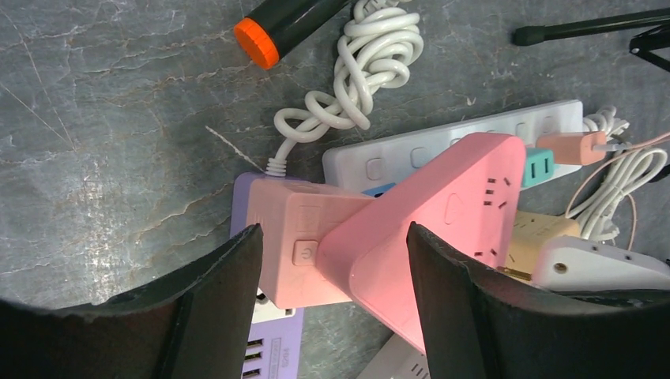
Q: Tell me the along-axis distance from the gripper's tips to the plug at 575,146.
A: Approximately 5.6 inches
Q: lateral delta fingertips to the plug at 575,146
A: Right: 8.4 inches
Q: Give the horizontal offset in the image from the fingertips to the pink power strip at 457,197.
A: Right: 2.4 inches
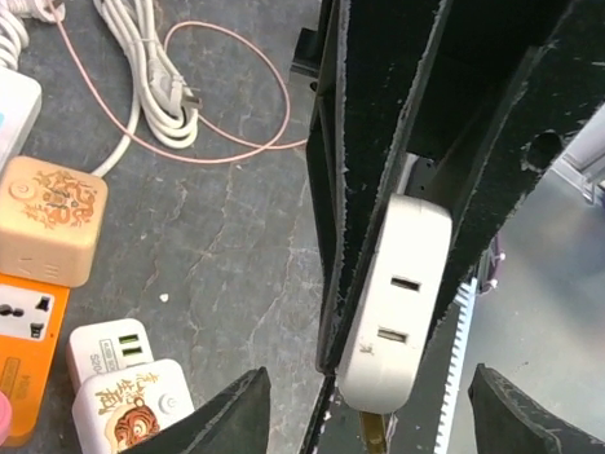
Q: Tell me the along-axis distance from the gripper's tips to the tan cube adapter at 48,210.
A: Approximately 6.9 inches
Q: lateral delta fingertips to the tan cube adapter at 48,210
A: Left: 7.7 inches
